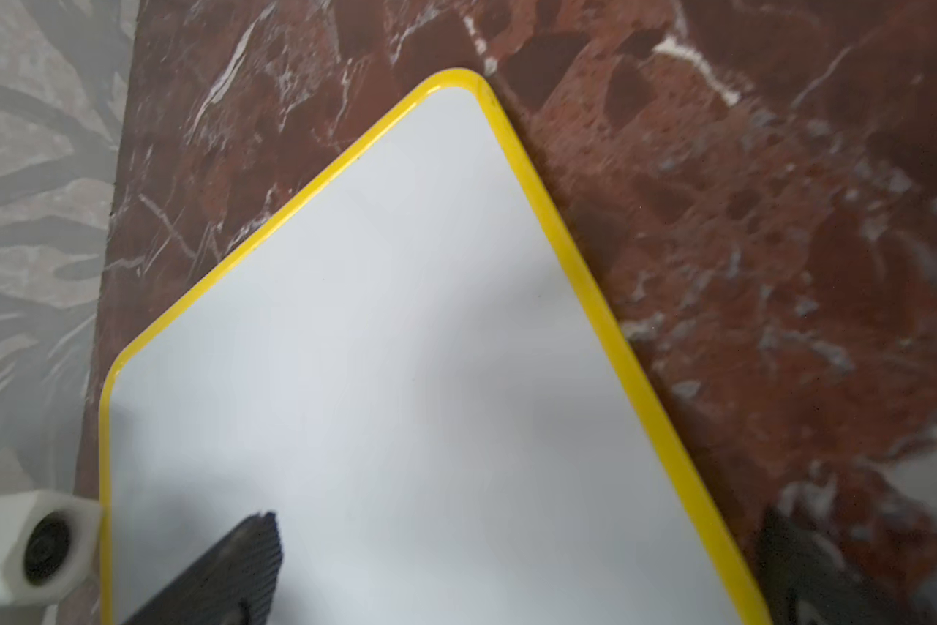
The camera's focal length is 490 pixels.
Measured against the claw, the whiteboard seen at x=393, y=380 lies left.
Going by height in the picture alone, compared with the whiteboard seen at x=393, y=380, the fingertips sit lower.
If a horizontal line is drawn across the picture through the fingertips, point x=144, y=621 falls below it.
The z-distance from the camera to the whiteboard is 148mm.
